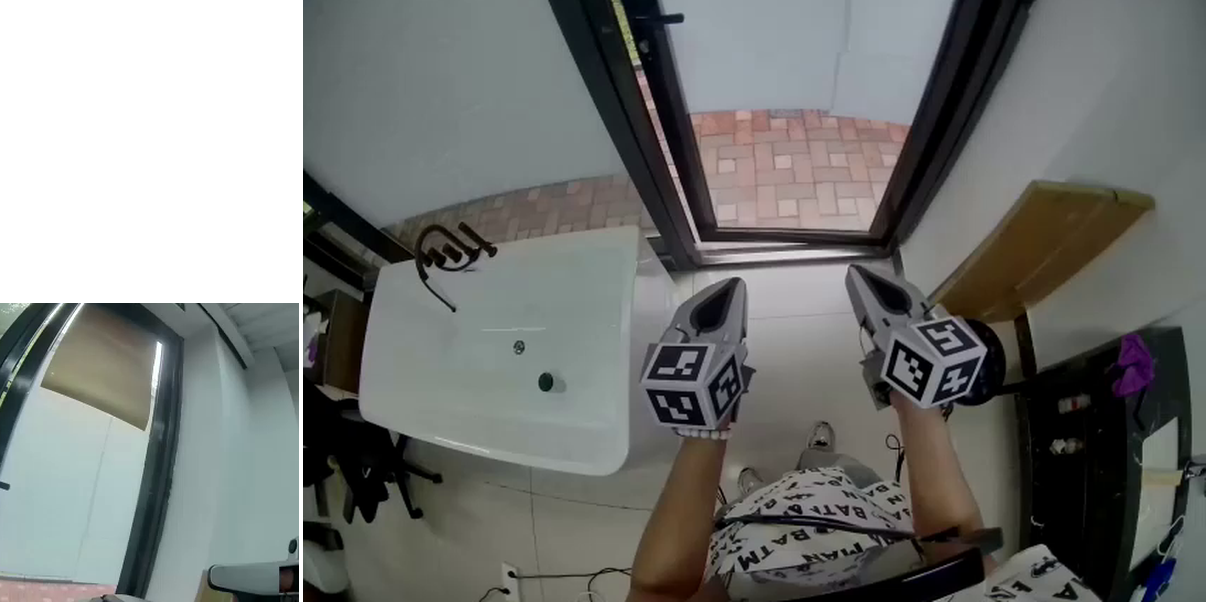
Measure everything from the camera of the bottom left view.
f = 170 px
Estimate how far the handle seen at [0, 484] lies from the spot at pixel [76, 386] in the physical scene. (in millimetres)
579 mm.

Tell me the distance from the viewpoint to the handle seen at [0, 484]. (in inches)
17.5 in.

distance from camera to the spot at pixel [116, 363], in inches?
38.7 in.

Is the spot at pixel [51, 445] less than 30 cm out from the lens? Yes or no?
No.

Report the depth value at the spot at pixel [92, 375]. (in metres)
0.854 m.

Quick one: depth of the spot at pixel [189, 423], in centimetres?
104.8 cm.

